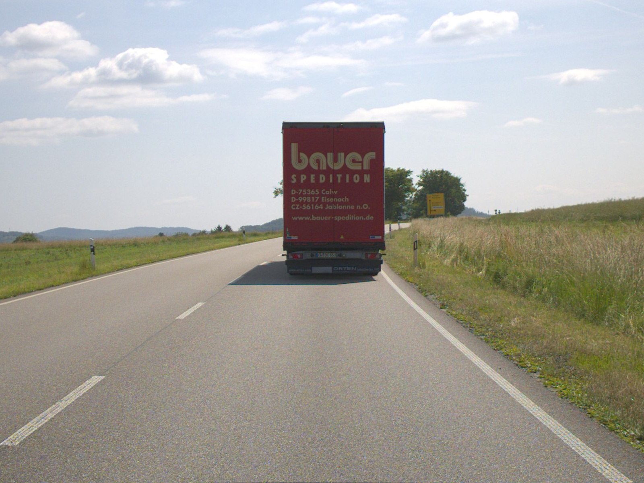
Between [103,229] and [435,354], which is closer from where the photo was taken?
[435,354]

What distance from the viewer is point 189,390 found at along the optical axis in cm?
1242

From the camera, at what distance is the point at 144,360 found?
49.2ft

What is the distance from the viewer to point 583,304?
22272 mm

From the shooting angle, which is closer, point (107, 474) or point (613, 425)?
point (107, 474)

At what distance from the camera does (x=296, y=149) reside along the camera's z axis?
33762 mm

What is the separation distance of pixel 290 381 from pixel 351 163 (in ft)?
68.4

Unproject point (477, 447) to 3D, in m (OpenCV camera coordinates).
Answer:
(1.07, 1.40, 9.47)

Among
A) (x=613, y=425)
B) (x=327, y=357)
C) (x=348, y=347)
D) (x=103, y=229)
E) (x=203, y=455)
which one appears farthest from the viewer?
(x=103, y=229)

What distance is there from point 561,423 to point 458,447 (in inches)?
60.1

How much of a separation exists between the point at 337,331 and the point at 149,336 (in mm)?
2657

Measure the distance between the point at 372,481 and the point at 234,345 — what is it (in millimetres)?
8935

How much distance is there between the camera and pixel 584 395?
40.1 ft

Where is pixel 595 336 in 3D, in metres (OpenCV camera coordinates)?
(3.42, 1.19, 17.35)

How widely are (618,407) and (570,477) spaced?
321 centimetres

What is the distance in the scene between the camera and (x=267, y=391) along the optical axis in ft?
40.7

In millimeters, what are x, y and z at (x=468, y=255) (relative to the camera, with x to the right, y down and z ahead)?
(4559, 446, 43086)

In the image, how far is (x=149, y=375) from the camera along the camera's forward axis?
44.6ft

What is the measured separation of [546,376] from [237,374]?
122 inches

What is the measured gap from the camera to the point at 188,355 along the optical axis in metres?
15.7

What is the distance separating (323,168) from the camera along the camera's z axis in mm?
33634

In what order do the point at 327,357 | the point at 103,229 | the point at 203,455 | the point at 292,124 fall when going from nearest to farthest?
the point at 203,455, the point at 327,357, the point at 292,124, the point at 103,229

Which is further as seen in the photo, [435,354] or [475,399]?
[435,354]
